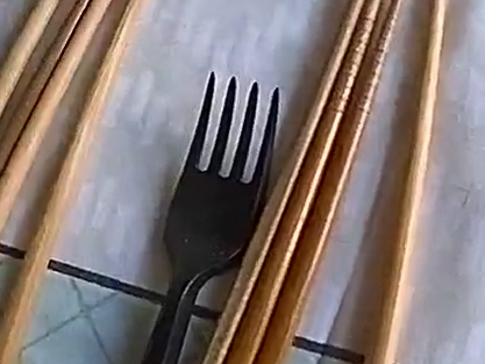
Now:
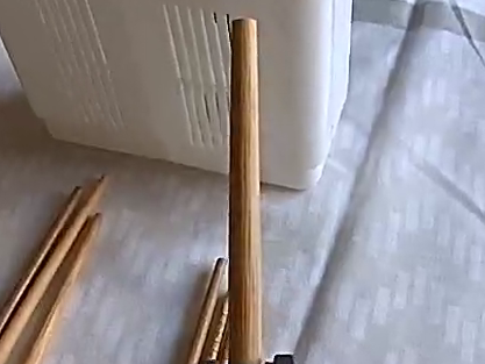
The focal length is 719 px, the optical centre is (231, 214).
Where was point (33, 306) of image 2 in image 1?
[98, 18]
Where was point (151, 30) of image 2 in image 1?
out of view
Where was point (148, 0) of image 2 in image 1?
out of view
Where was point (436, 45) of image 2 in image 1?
out of view
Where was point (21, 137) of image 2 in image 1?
out of view
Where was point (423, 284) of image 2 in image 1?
out of view
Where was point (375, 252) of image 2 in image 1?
out of view
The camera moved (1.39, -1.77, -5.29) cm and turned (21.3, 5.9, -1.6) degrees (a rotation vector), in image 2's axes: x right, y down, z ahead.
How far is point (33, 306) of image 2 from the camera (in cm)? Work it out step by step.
Same point in image 1: (98, 18)
Lens distortion: too large to triangulate
Estimated depth: about 27.6 cm
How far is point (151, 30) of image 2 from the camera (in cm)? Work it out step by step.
Same point in image 1: out of view, so can't triangulate
Estimated depth: about 24.4 cm
